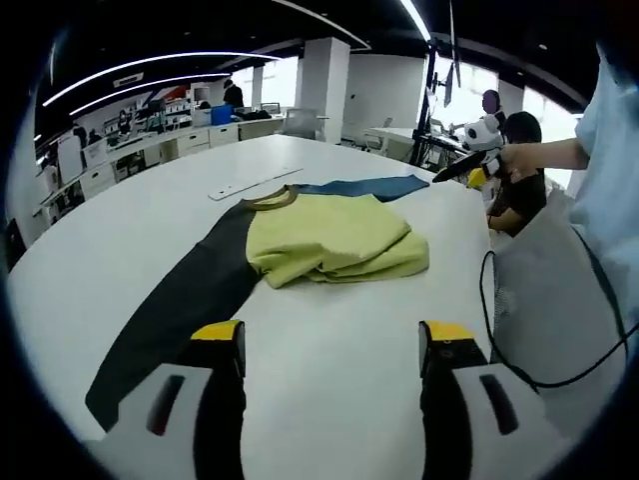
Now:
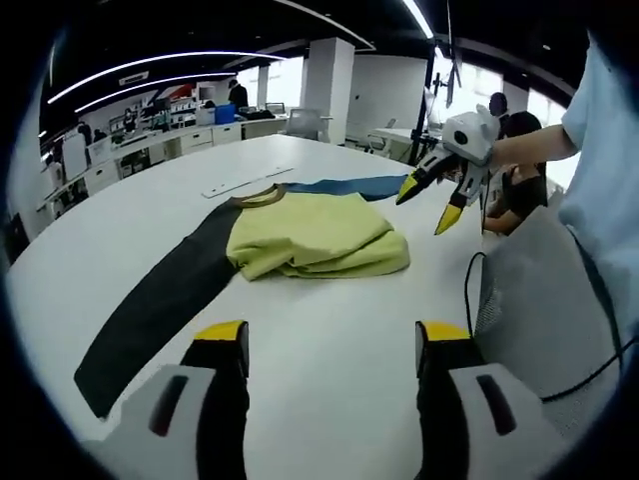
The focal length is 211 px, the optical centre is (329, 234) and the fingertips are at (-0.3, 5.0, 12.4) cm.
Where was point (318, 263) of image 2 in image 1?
[346, 267]
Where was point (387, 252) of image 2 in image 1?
[410, 254]
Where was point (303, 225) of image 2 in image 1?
[321, 228]
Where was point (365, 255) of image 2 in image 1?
[390, 257]
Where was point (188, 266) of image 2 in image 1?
[203, 274]
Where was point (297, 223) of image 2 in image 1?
[314, 226]
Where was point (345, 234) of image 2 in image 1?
[369, 237]
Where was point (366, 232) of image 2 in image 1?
[389, 234]
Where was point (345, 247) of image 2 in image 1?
[372, 250]
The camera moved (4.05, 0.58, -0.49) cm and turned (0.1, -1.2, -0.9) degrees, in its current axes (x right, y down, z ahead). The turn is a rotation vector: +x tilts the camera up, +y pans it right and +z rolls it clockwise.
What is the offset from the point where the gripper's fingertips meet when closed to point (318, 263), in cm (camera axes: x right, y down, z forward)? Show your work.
Same point in image 1: (346, 267)
Lens distortion: small
Corrected for the turn = (346, 267) rotated by (-0.1, 1.2, 0.9) degrees = (350, 268)
Shift in x = 350 - 318 = 32 px
Pixels from centre = 350 - 329 = 21 px
Depth = (focal length * move right - pixels from centre * move ahead) / shift = (211 * 4.05 - 21 * (-0.49)) / 32 = (854.55 - (-10.29)) / 32 = 864.84 / 32 = 27.0 cm
Right of the camera = (x - centre x) * depth / focal length = (318 - 329) * 27.0 / 211 = -1.4 cm
Down from the camera = (y - centre y) * depth / focal length = (263 - 234) * 27.0 / 211 = 3.7 cm
Offset = (right, down, depth) - fingertips = (-1.4, 3.7, 27.0) - (-0.3, 5.0, 12.4) = (-1.1, -1.3, 14.6) cm
Would the fingertips close on that exact spot? no
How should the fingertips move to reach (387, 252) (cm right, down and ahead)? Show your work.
Same point in image 1: (410, 254)
Lens distortion: too large to triangulate
Estimated depth ~ 28.5 cm
Right of the camera ~ 8.1 cm
Down from the camera ~ 2.4 cm
Offset = (right, down, depth) - fingertips = (8.1, 2.4, 28.5) - (-0.3, 5.0, 12.4) = (8.4, -2.6, 16.1) cm
Would the fingertips close on that exact spot? no
